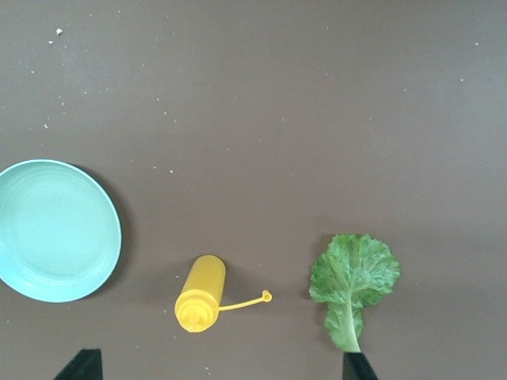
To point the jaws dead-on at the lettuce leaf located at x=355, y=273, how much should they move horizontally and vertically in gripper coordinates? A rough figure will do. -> 153 mm right; 69 mm down
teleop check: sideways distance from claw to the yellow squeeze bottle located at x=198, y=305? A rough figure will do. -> 44 mm left
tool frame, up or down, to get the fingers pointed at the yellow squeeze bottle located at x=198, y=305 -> Down
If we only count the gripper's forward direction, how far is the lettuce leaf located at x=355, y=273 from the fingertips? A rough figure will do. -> Approx. 386 mm
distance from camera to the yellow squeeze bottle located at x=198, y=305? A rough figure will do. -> Approx. 425 mm
